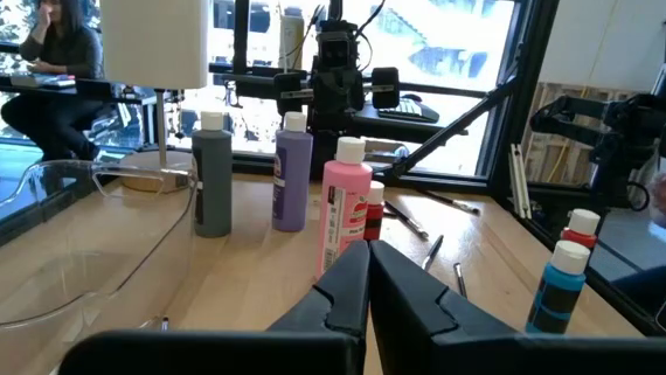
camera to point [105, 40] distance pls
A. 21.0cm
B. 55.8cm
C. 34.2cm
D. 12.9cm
B.
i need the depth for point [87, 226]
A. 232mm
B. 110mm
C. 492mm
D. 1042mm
C.
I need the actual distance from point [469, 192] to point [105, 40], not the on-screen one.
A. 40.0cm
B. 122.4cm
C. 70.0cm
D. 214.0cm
C.
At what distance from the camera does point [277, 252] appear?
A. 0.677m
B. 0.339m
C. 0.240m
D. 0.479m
D.
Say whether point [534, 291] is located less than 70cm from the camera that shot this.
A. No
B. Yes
B.
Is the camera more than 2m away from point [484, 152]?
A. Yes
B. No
B.
